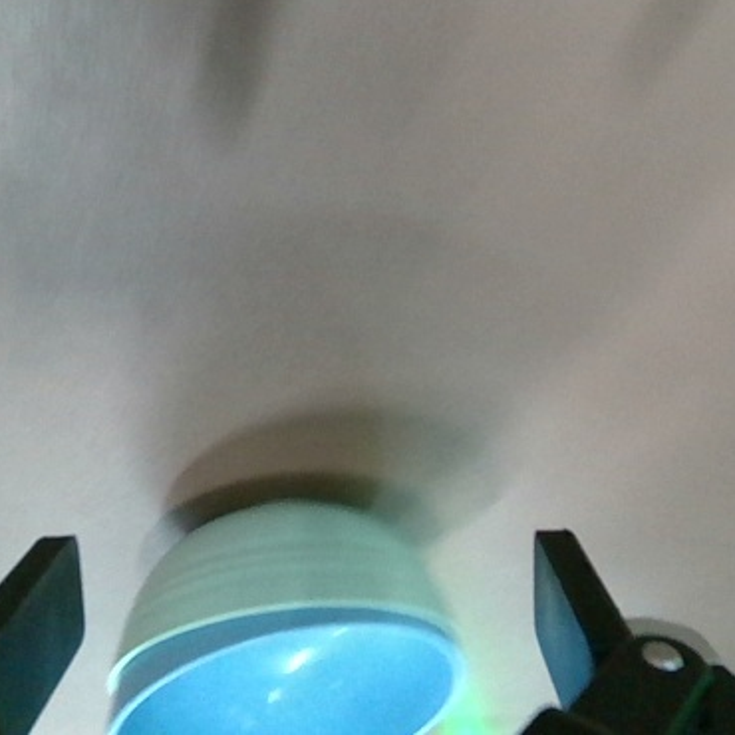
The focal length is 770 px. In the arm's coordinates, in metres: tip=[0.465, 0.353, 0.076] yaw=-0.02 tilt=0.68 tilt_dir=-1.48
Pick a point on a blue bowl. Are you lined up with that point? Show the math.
Blue bowl: at (296, 686)
Where the gripper would land if it went straight down: (295, 272)
Offset right in the picture ~ -0.015 m
Offset up in the picture ~ -0.201 m
Picture right, in the arm's axes = (cos(yaw), sin(yaw)) = (cos(-0.02), sin(-0.02)) = (1.000, -0.020)
Picture up, in the arm's axes = (-sin(yaw), cos(yaw)) = (0.020, 1.000)
Move = offset right * picture right + offset up * picture up = -0.015 * (1.000, -0.020) + (-0.201) * (0.020, 1.000) = (-0.019, -0.201) m
Goal = tip + move = (0.465, 0.353) + (-0.019, -0.201) = (0.446, 0.152) m
Distance to move = sqrt((-0.019)**2 + (-0.201)**2) = 0.202 m
Lined up (within 0.02 m)? 0.202 >= 0.02, so no
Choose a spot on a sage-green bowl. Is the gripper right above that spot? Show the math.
Sage-green bowl: at (263, 561)
Where the gripper would land if it went straight down: (295, 272)
Offset right in the picture ~ -0.019 m
Offset up in the picture ~ -0.099 m
Picture right, in the arm's axes = (cos(yaw), sin(yaw)) = (cos(-0.02), sin(-0.02)) = (1.000, -0.020)
Picture up, in the arm's axes = (-sin(yaw), cos(yaw)) = (0.020, 1.000)
Move = offset right * picture right + offset up * picture up = -0.019 * (1.000, -0.020) + (-0.099) * (0.020, 1.000) = (-0.021, -0.099) m
Goal = tip + move = (0.465, 0.353) + (-0.021, -0.099) = (0.444, 0.254) m
Distance to move = sqrt((-0.021)**2 + (-0.099)**2) = 0.101 m
Lined up (within 0.02 m)? 0.101 >= 0.02, so no
